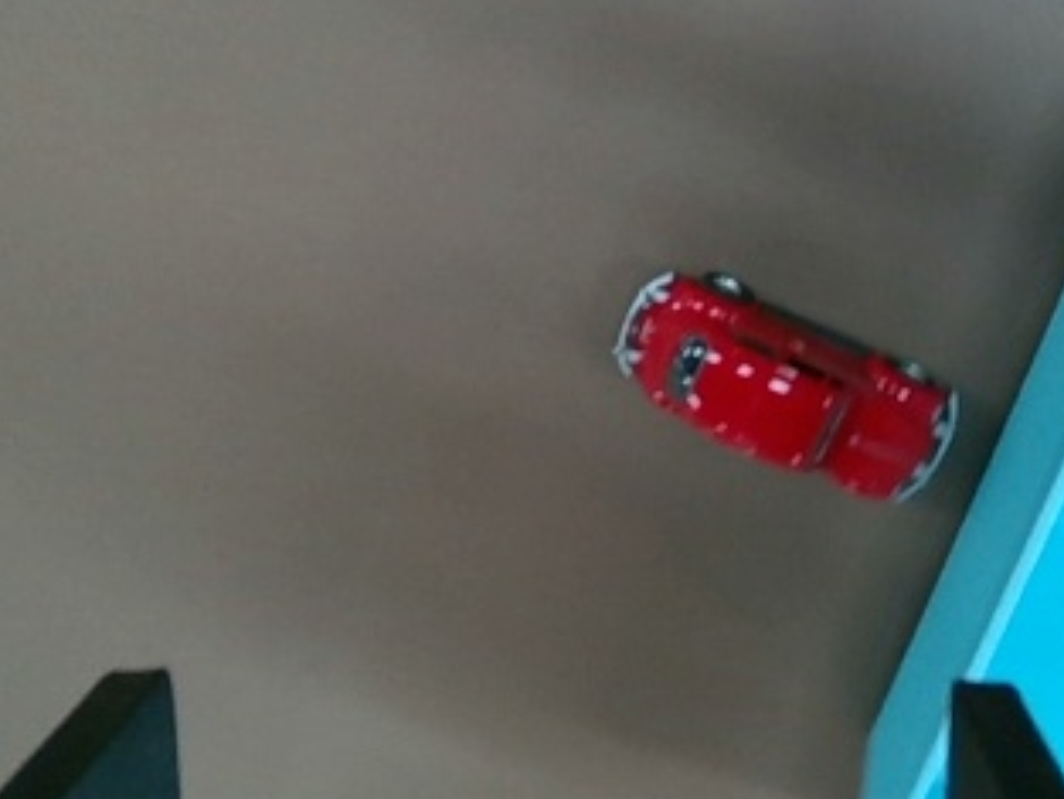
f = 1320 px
> Planning a pinch grasp on the red beetle toy: how wide is it?
Approximately 4.8 cm.
> Give the depth of the red beetle toy relative to the camera.
About 42.1 cm from the camera.
> Determine the length of the red beetle toy.
Estimated 11.4 cm.
